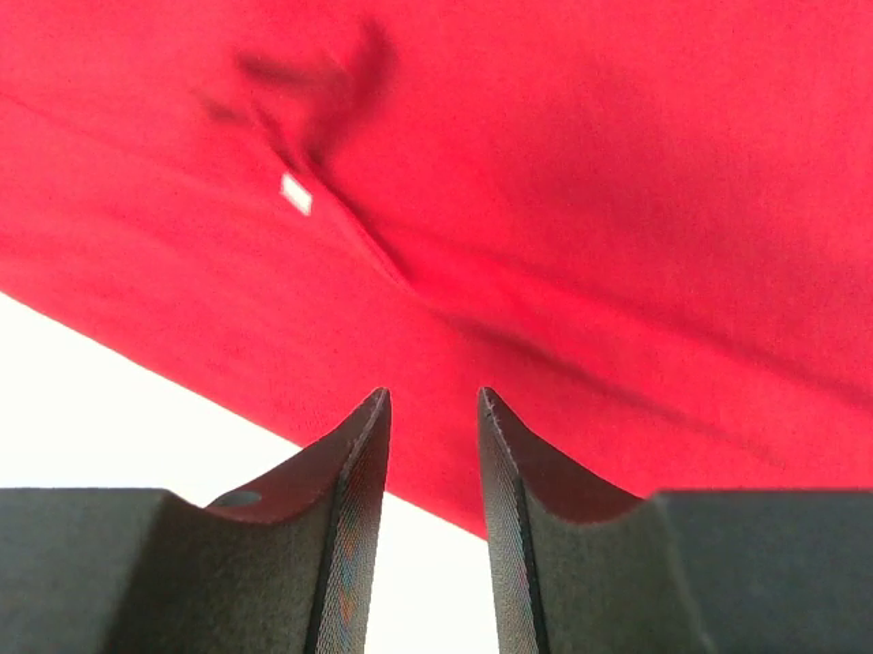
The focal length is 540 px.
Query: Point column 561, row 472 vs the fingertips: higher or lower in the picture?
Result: lower
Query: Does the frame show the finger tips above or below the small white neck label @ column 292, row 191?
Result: below
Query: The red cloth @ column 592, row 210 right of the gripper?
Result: yes
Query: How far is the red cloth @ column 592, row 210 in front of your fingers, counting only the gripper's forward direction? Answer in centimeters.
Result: 5.6
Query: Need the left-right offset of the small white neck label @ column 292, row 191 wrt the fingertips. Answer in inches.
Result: 2.1 to the left
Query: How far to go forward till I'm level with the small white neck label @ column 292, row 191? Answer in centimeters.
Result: 9.0
